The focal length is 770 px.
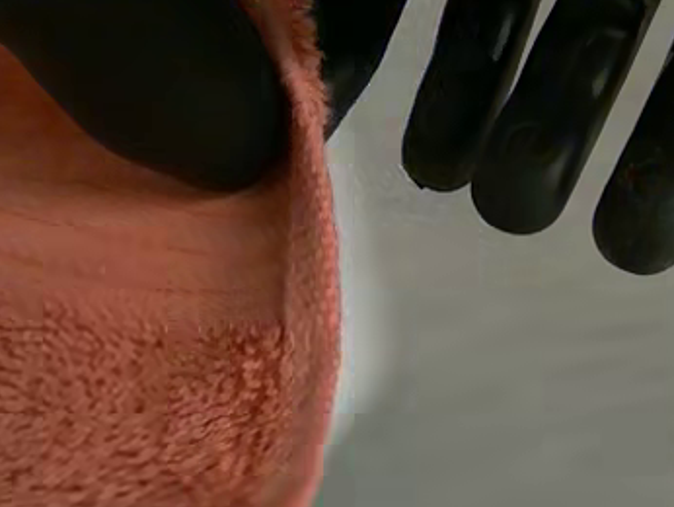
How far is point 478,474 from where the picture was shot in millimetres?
678

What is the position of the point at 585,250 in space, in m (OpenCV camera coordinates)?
(0.193, -0.002, 0.581)

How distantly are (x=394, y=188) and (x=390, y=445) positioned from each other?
0.242m

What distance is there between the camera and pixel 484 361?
25.39 inches

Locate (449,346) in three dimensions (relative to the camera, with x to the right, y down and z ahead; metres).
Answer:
(0.097, 0.079, 0.655)

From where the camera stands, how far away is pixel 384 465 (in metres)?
0.718

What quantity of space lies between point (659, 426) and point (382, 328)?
0.794ft

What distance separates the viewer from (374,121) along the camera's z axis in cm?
63.0

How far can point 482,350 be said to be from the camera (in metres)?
0.643

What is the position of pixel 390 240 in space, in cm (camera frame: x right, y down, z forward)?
(4.6, -1.1, 65.3)

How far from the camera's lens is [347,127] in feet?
2.103

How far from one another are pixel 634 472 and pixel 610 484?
0.023 metres

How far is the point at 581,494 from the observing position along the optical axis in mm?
638

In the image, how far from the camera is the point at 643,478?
609 millimetres

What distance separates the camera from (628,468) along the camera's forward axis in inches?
24.15
